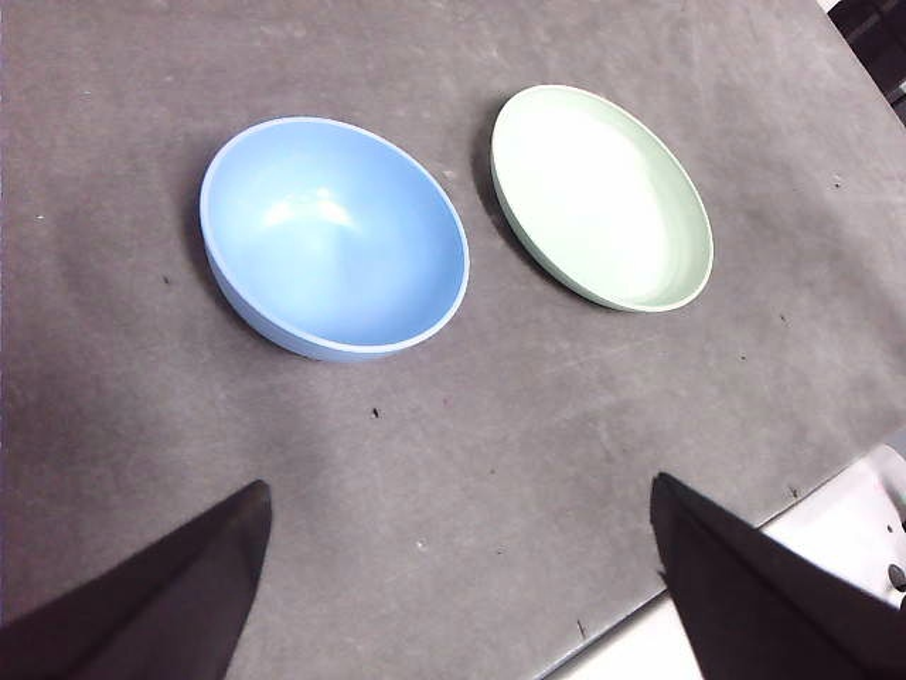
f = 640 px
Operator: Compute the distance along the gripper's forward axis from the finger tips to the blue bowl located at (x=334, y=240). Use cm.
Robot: Looks like 26.4 cm.
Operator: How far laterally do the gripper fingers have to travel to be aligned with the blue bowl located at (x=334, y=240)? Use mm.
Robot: Probably 76 mm left.
